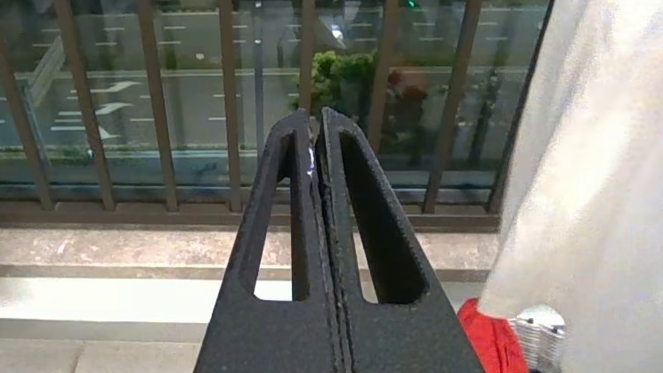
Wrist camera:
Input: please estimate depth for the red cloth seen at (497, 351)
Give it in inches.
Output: 36.6
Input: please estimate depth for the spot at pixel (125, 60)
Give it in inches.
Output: 39.1
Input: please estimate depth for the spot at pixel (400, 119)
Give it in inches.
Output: 43.8
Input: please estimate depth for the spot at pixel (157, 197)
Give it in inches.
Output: 47.5
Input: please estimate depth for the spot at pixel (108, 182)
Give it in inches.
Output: 45.7
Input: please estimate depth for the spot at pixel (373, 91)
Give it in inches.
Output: 41.7
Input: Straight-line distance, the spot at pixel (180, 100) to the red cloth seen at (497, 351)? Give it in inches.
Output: 26.8
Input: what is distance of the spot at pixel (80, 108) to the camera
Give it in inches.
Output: 41.4
